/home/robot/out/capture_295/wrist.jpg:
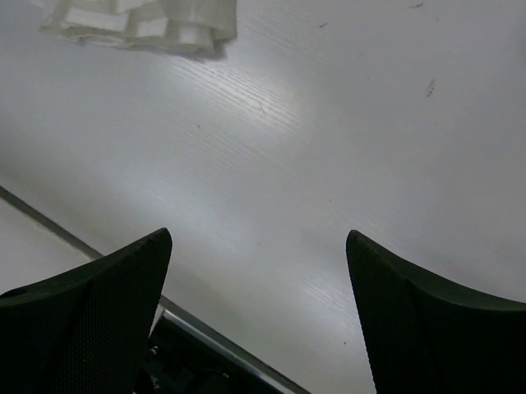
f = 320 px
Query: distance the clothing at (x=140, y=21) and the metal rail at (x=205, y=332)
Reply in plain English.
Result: Around 13.7 inches.
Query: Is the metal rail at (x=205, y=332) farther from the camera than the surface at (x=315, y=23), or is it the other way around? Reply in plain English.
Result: The metal rail at (x=205, y=332) is farther.
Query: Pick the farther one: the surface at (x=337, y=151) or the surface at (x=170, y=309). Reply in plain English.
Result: My answer is the surface at (x=170, y=309).
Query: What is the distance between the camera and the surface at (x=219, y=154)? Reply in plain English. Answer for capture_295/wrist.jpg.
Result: Around 13.6 inches.
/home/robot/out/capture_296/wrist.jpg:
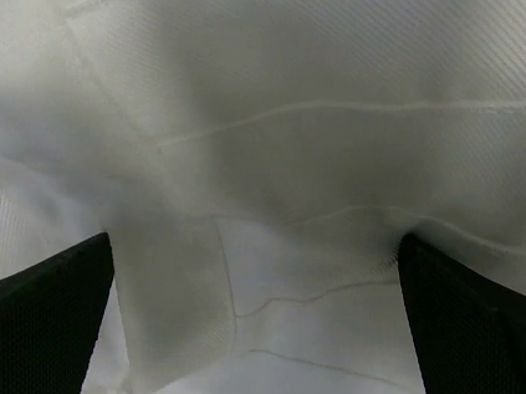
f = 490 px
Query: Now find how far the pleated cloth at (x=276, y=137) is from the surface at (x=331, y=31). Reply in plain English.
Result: About 1.1 inches, straight-line.
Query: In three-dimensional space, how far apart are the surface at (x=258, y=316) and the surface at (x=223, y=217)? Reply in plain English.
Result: Close to 1.6 inches.
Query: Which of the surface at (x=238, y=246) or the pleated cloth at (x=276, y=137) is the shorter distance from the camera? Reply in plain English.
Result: The pleated cloth at (x=276, y=137) is nearer the lens.
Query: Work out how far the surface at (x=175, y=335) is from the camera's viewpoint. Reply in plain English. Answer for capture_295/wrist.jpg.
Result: The depth is 14.9 inches.
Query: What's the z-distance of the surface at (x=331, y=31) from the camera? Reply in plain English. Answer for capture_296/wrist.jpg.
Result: I'd say 4.1 inches.
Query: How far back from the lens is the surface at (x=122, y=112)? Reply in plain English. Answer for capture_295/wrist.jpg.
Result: Approximately 14.3 inches.
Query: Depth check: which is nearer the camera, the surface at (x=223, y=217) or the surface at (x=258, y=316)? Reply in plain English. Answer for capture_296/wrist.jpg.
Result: It looks like the surface at (x=223, y=217) is nearer.
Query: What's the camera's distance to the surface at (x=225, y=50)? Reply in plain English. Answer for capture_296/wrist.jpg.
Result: Close to 4.5 inches.
